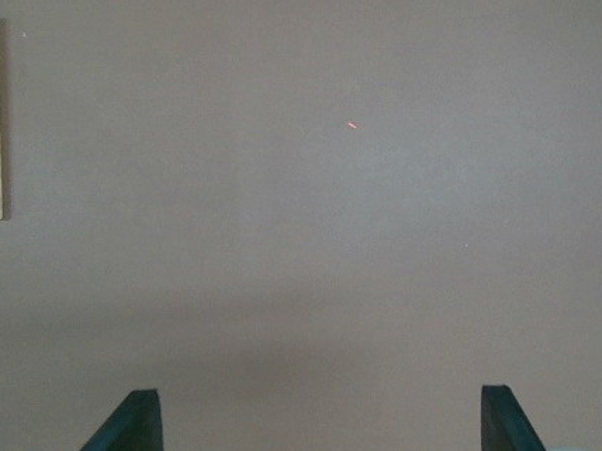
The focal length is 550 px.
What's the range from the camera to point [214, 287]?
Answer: 65.5 cm
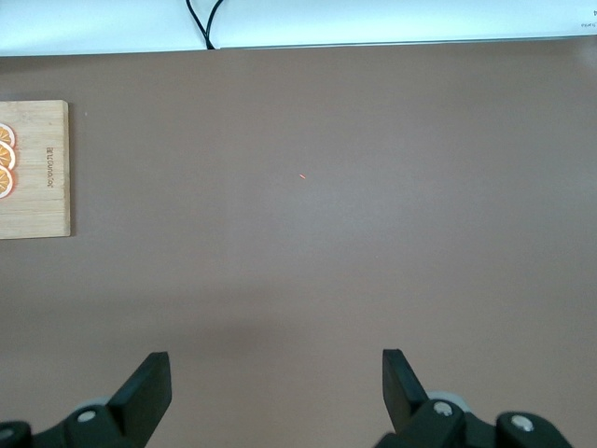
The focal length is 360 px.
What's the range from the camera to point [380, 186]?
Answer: 65.3 cm
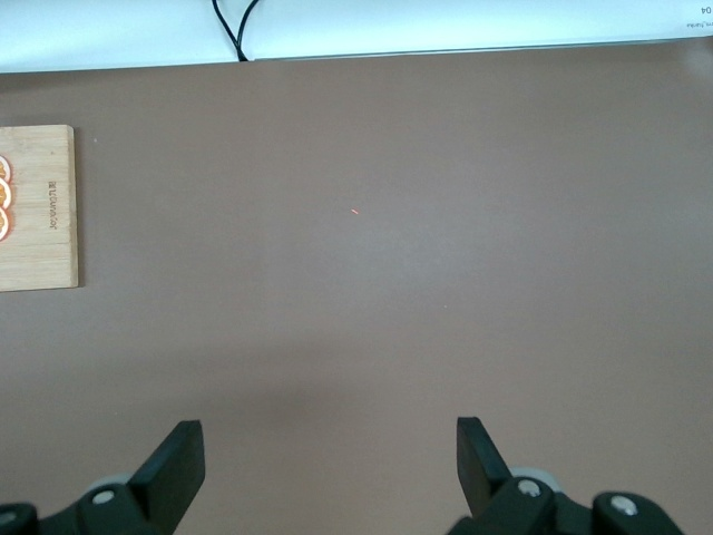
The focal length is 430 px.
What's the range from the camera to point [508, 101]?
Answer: 66.2 cm
